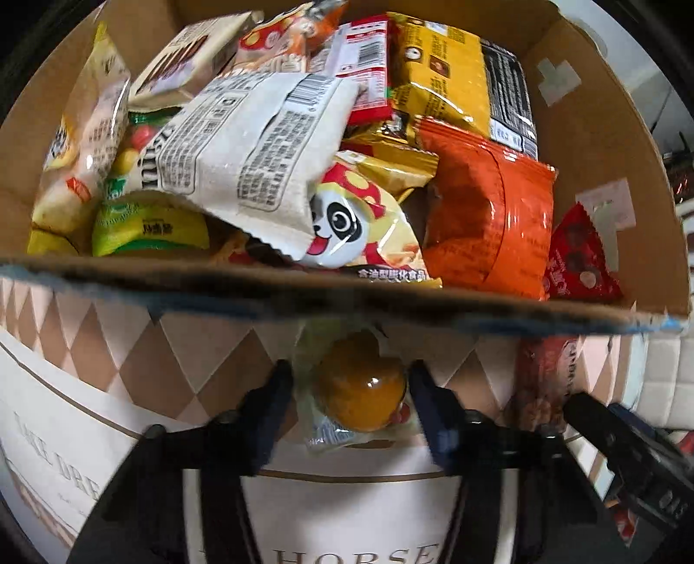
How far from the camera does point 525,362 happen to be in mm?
139

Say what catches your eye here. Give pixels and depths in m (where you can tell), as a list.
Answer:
- yellow bag (443, 74): 0.101 m
- orange bag (490, 217): 0.089 m
- clear packet (347, 417)
- box (304, 300)
- cloth (130, 417)
- white bag (260, 152): 0.070 m

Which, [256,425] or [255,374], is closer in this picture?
[256,425]

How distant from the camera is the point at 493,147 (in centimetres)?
9.6

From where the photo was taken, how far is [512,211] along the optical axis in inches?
3.59

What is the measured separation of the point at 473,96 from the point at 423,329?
13.3cm

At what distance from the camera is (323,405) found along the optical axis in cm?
10.8

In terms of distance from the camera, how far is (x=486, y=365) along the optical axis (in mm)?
139

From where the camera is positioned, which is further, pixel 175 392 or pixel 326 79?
pixel 175 392

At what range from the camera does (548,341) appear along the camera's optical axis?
13.4cm

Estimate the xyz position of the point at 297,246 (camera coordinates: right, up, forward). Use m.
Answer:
(-0.014, 0.013, 0.073)

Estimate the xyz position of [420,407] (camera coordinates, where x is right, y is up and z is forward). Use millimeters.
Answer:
(28, -44, 93)

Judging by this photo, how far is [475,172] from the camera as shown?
95 millimetres

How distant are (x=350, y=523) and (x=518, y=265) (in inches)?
6.63

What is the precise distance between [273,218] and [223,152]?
0.093ft

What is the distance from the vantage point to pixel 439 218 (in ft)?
0.338

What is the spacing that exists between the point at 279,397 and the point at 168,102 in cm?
16.0
